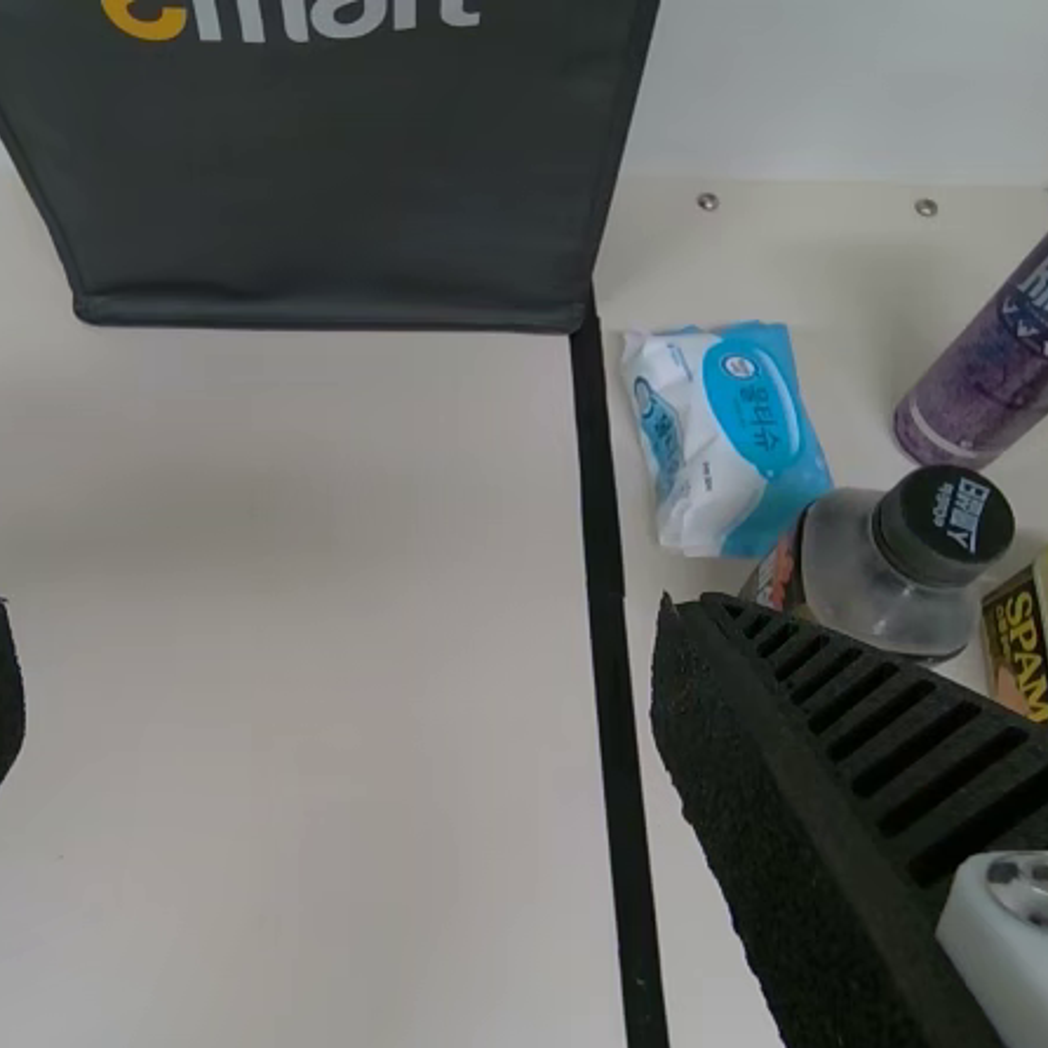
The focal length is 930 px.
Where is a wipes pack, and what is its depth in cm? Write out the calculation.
Position in the image: (734, 452)
Edges: (646, 455), (806, 420)
Apparent size = √((806 − 646)² + (455 − 420)²) = 164 px
Real size ≈ 8.1 cm
Depth = focal length × real size / apparent size = 930 × 8.1 / 164 = 45.9 cm
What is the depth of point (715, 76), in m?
0.537
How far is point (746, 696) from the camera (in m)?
0.090
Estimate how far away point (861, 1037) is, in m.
0.065
